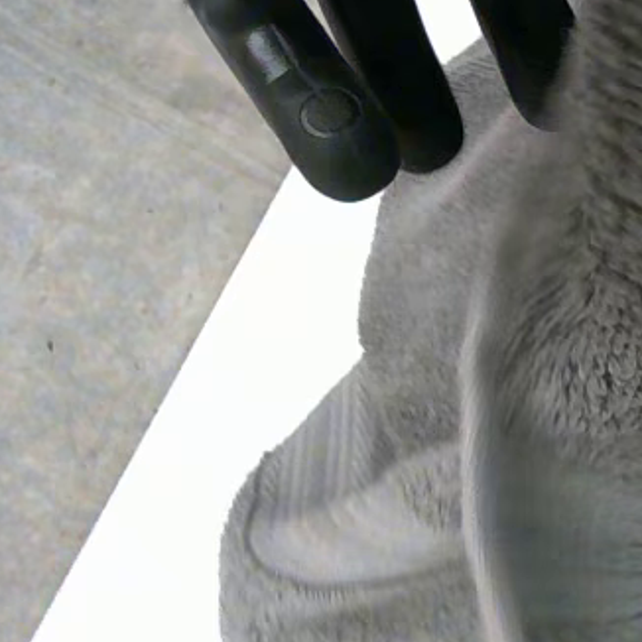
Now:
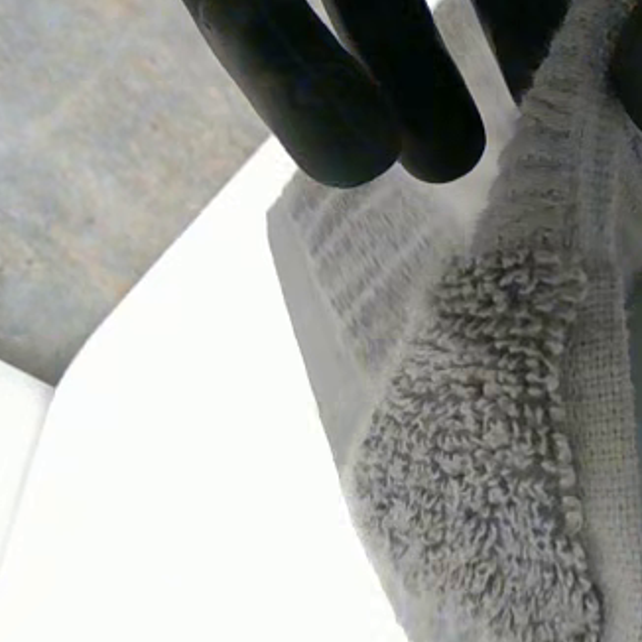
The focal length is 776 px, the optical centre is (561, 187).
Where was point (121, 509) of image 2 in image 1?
out of view
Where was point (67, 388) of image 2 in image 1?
out of view
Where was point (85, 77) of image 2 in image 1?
out of view
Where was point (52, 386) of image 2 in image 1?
out of view
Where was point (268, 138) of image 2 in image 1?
[100, 516]
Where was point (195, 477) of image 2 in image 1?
out of view
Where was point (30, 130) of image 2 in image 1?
out of view
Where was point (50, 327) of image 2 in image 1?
out of view
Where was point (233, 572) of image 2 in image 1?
out of view
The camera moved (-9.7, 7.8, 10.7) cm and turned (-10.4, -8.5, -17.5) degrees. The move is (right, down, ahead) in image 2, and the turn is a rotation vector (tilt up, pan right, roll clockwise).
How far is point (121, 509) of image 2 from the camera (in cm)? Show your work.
Match in image 1: out of view, so can't triangulate
Depth ≈ 36.6 cm
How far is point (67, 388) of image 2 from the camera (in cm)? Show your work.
Match in image 1: out of view, so can't triangulate
Depth ≈ 54.4 cm
